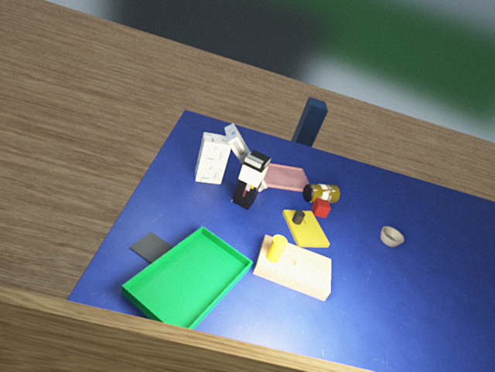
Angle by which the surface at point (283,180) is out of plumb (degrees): 89
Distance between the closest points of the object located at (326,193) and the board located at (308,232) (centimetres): 5
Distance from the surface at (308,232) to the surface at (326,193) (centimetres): 20
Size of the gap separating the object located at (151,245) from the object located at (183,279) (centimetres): 1
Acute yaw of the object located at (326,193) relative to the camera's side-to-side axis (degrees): 17
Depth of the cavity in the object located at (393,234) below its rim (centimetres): 3
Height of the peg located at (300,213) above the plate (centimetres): 3
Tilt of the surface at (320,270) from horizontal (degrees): 0
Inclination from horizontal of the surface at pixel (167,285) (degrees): 0
